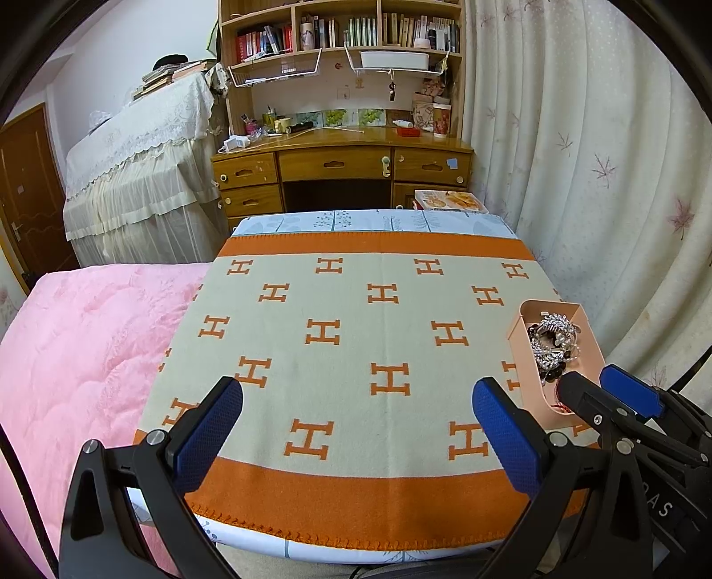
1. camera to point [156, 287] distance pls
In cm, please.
65.7 cm
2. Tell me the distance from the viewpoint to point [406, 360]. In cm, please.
33.3 cm
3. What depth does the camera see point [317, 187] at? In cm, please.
115.6 cm
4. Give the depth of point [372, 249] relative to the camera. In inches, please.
20.0 in
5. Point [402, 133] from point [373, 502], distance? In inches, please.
51.9 in
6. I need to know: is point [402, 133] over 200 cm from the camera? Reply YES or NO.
NO
